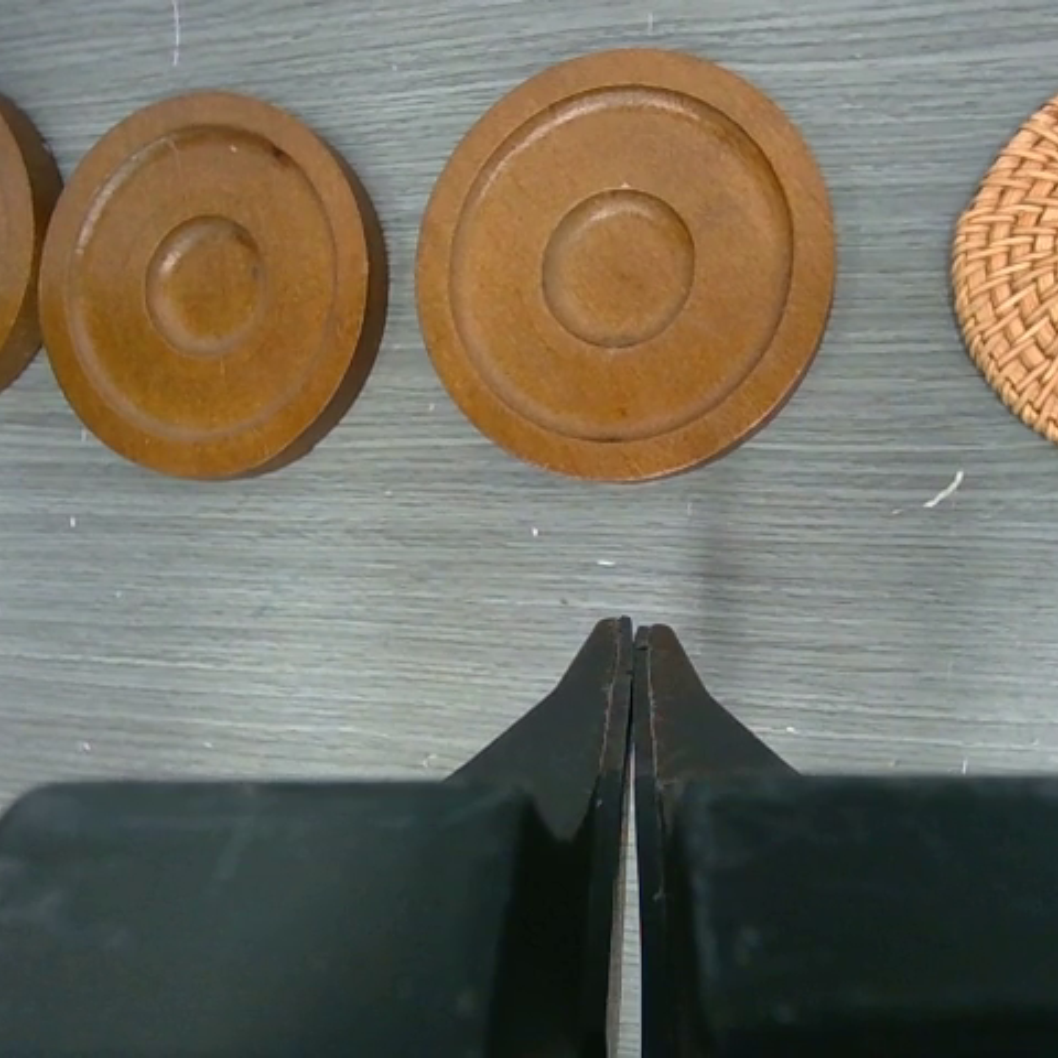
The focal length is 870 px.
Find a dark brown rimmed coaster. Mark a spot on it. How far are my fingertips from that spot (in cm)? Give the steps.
Where the fingertips would meet: at (632, 642), depth ≈ 14.9 cm
Dark brown rimmed coaster: at (212, 274), depth ≈ 25.0 cm
Ahead = object depth − fingertip depth = 25.0 − 14.9 = 10.1 cm
Right of the fingertips ≈ -12.4 cm
Down from the fingertips ≈ -9.5 cm
Distance = √(ahead² + right² + down²) = √(10.1² + (-12.4)² + (-9.5)²) = 18.6 cm
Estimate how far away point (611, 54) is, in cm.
21.8
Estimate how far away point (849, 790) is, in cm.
3.4
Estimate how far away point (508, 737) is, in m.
0.094
